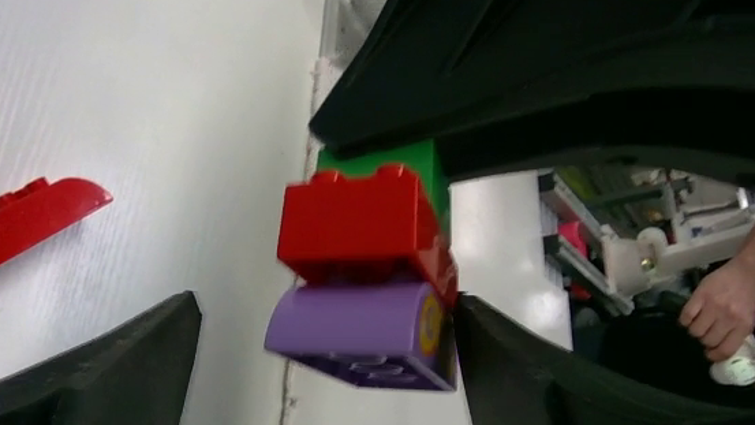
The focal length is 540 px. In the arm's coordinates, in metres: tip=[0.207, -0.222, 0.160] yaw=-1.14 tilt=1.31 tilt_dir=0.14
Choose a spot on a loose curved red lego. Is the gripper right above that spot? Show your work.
Loose curved red lego: at (29, 222)
Spot straight below the gripper: (323, 309)
Offset right in the picture ≈ -0.039 m
Offset up in the picture ≈ 0.049 m
Picture right, in the arm's axes = (cos(yaw), sin(yaw)) = (cos(-1.14), sin(-1.14)) = (0.418, -0.909)
Picture up, in the arm's axes = (-sin(yaw), cos(yaw)) = (0.909, 0.418)
Move = offset right * picture right + offset up * picture up = -0.039 * (0.418, -0.909) + 0.049 * (0.909, 0.418) = (0.028, 0.056) m
Target = tip + move = (0.207, -0.222) + (0.028, 0.056) = (0.235, -0.166) m
Length of the move = sqrt(0.028^2 + 0.056^2) = 0.063 m
Lined up (within 0.02 m)? 0.063 >= 0.02, so no
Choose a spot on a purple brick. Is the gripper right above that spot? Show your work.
Purple brick: at (357, 331)
Spot straight below the gripper: (323, 309)
Offset right in the picture ≈ -0.024 m, after correcting for the viewing angle (in raw pixels, the point is right of the landing spot)
Offset up in the picture ≈ -0.012 m
Picture right, in the arm's axes = (cos(yaw), sin(yaw)) = (cos(-1.14), sin(-1.14)) = (0.418, -0.909)
Picture up, in the arm's axes = (-sin(yaw), cos(yaw)) = (0.909, 0.418)
Move = offset right * picture right + offset up * picture up = -0.024 * (0.418, -0.909) + (-0.012) * (0.909, 0.418) = (-0.021, 0.017) m
Target = tip + move = (0.207, -0.222) + (-0.021, 0.017) = (0.186, -0.205) m
Length of the move = sqrt((-0.021)^2 + 0.017^2) = 0.027 m
Lined up (within 0.02 m)? 0.027 >= 0.02, so no
